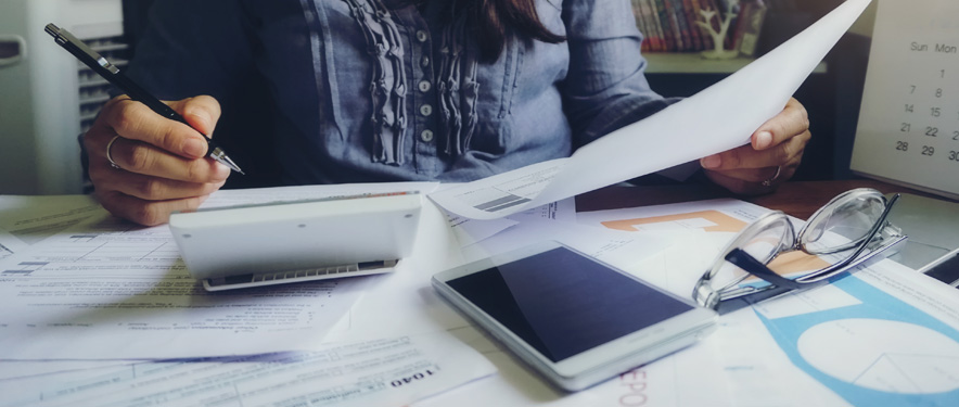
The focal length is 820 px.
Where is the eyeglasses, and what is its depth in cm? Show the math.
Position in the image: (818, 238)
Endpoints: (692, 294), (898, 196)
Span in pixels = sqrt((898 - 692)^2 + (294 - 196)^2) = 228 px
Actual span ≈ 13.5 cm
Depth = focal length * actual span / span in pixels = 820 * 13.5 / 228 = 48.6 cm
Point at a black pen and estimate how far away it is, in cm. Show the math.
Position in the image: (130, 87)
Endpoints: (48, 26), (241, 172)
Span in pixels = sqrt((241 - 48)^2 + (172 - 26)^2) = 242 px
Actual span ≈ 15.5 cm
Depth = focal length * actual span / span in pixels = 820 * 15.5 / 242 = 52.5 cm
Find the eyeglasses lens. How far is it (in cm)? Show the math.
Position in the image: (842, 224)
Endpoints: (802, 247), (883, 199)
Span in pixels = sqrt((883 - 802)^2 + (247 - 199)^2) = 94 px
Actual span ≈ 6.0 cm
Depth = focal length * actual span / span in pixels = 820 * 6.0 / 94 = 52.3 cm
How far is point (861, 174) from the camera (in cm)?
71.7
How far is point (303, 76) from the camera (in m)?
0.72
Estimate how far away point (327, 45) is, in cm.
70.2
